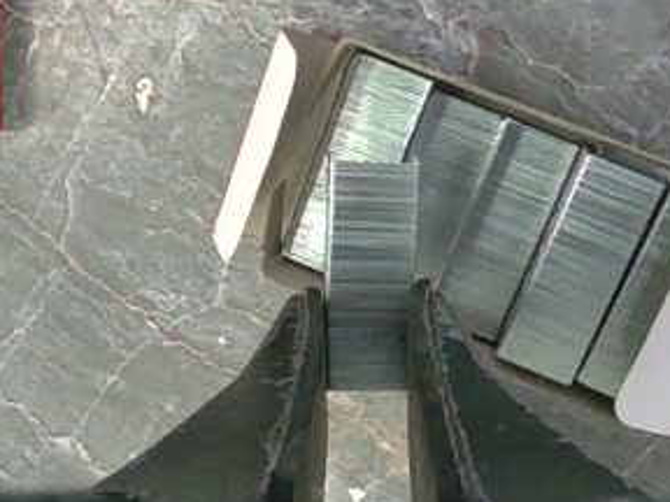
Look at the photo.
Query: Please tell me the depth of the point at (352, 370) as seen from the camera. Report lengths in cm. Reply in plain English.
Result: In camera coordinates, the point at (352, 370) has a depth of 14.4 cm.
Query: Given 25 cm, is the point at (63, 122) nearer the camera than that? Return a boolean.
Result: True
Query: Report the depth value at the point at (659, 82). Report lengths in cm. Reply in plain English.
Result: The distance from the camera to the point at (659, 82) is 15.3 cm.
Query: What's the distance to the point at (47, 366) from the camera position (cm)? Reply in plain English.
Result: The point at (47, 366) sits 19.0 cm from the camera.
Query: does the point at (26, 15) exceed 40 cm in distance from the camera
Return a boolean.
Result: False
